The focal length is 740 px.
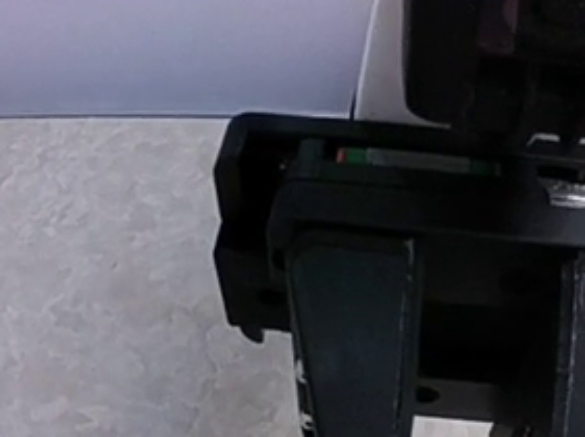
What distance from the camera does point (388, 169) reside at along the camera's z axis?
0.12 metres

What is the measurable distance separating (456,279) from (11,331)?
1.377ft

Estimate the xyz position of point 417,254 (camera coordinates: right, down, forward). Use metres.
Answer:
(0.020, 0.006, 0.114)

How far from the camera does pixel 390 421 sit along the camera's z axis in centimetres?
10.3

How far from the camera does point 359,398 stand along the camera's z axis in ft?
0.34

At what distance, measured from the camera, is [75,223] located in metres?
0.56

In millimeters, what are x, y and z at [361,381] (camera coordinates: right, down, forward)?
(10, 24, 106)

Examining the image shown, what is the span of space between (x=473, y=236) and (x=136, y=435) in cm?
33.5

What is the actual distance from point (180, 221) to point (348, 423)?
44.9 cm

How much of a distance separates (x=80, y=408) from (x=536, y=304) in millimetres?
357

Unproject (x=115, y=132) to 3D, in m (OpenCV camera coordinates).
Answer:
(-0.159, -0.078, 0.648)

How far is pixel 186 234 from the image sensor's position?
1.743ft

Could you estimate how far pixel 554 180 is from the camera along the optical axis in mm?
125

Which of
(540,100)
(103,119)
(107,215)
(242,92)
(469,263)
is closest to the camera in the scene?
(540,100)

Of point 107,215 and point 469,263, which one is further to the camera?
point 107,215

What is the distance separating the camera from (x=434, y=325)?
0.14 metres

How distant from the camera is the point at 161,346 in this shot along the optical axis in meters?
0.45

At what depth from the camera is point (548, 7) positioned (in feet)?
0.22

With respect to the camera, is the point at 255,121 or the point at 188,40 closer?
the point at 255,121

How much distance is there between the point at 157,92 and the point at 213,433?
430 mm

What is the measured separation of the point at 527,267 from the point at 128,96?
0.68 meters

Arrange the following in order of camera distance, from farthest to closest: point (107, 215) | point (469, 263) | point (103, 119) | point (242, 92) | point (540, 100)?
point (242, 92) → point (103, 119) → point (107, 215) → point (469, 263) → point (540, 100)
